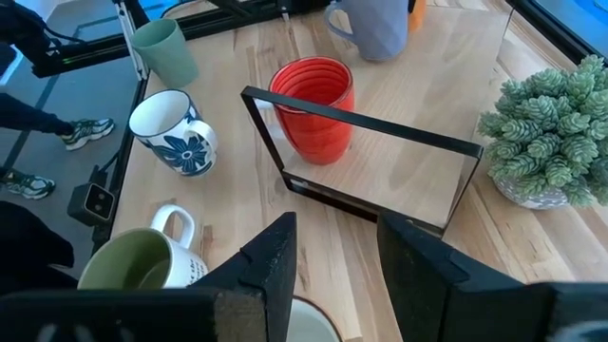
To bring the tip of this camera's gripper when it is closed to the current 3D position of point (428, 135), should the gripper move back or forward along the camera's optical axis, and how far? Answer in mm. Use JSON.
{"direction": "forward", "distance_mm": 103}

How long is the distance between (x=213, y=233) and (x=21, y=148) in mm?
2317

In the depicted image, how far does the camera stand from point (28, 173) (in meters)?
1.798

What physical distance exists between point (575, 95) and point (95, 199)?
0.564 metres

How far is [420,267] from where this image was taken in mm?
72

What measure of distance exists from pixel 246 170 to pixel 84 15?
3296 millimetres

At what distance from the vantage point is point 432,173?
0.350 m

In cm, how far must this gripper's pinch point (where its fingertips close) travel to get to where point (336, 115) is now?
14.4

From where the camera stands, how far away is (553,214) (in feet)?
1.133

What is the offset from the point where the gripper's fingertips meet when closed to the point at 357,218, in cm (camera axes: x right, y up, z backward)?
(4.9, -4.1, -27.3)

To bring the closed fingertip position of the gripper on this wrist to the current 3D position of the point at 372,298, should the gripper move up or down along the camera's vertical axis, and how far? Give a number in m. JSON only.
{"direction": "down", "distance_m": 0.118}

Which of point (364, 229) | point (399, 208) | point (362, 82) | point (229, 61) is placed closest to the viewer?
point (399, 208)

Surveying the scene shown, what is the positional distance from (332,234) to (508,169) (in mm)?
200

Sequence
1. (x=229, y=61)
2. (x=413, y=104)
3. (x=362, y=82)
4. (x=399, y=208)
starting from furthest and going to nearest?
(x=229, y=61), (x=362, y=82), (x=413, y=104), (x=399, y=208)

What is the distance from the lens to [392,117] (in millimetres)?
408

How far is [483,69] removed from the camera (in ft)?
1.407

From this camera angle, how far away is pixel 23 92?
2292 mm

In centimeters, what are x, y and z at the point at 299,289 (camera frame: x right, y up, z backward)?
(-1.2, -13.3, -34.6)

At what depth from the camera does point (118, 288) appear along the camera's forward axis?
33.9 cm

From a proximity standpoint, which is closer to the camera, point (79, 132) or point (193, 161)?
point (193, 161)

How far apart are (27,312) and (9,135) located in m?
2.832

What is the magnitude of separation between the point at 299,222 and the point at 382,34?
0.281m

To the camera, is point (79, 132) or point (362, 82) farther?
point (79, 132)

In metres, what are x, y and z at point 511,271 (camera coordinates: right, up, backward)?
(0.211, -0.105, -0.320)

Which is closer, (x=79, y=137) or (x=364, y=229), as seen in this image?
(x=364, y=229)

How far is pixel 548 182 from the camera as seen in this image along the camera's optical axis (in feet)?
0.929

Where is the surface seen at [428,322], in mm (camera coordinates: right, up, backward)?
(27, -34, -69)
